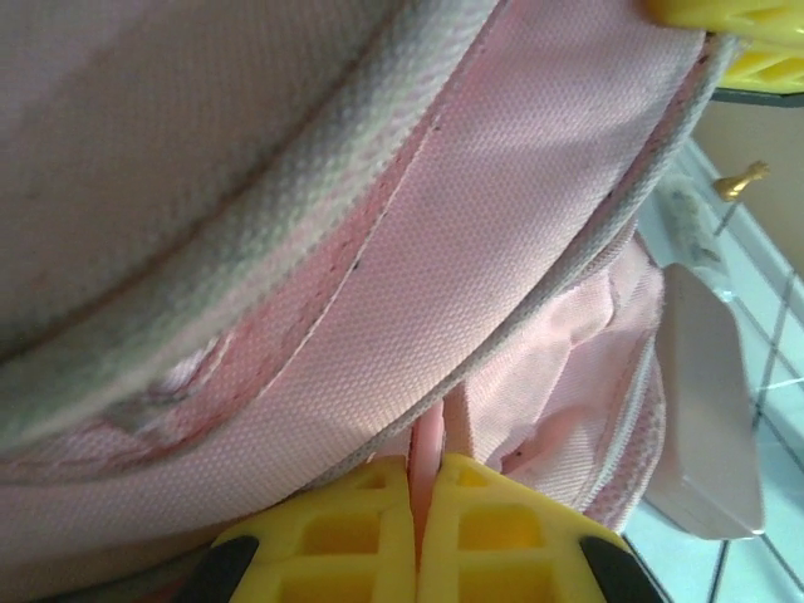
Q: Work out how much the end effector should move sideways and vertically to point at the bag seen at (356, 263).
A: Roughly 7 millimetres to the left and 47 millimetres up.
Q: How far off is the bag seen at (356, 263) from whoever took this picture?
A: I'd say 67 millimetres.
